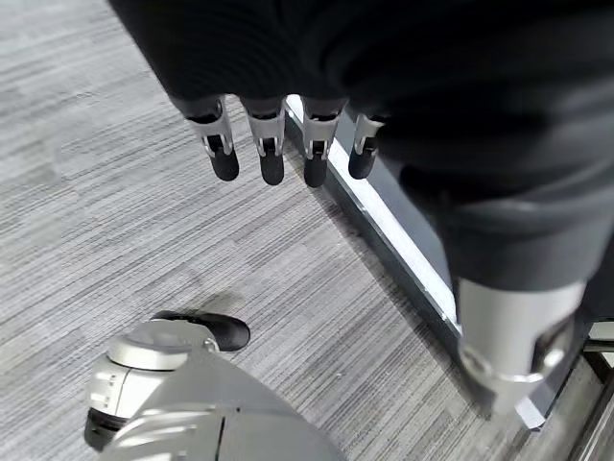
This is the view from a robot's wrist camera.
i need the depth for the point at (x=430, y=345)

0.719 m

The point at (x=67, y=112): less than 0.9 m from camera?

Yes

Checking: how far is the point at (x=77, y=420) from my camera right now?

0.493 m

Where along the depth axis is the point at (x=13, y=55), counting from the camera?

0.601 m

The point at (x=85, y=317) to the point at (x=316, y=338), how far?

0.429 m

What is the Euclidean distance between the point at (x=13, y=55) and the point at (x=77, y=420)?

0.723 m

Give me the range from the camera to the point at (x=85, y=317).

0.532 m

